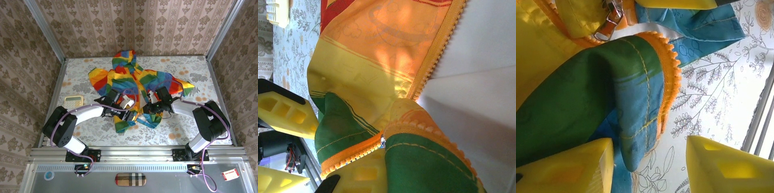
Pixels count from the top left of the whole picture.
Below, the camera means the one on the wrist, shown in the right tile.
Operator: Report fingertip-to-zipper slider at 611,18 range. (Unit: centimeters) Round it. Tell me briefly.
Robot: 7 cm in a straight line.
